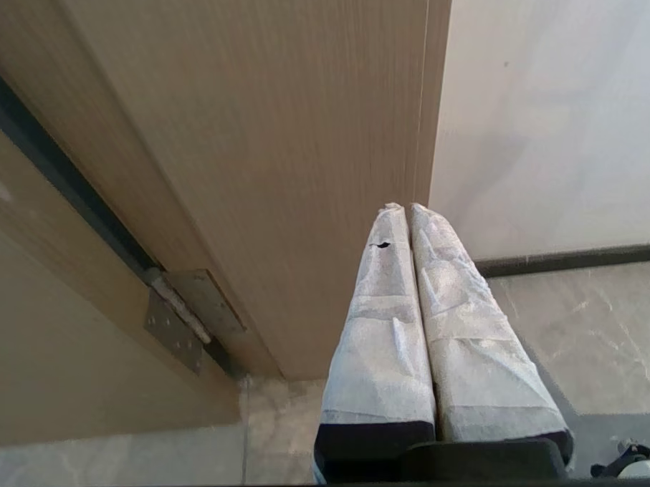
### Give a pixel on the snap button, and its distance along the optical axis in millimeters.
not in view

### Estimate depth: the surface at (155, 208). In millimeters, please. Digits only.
396

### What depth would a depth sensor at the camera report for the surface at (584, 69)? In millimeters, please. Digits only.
462

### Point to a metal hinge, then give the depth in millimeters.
(183, 316), 532 millimetres

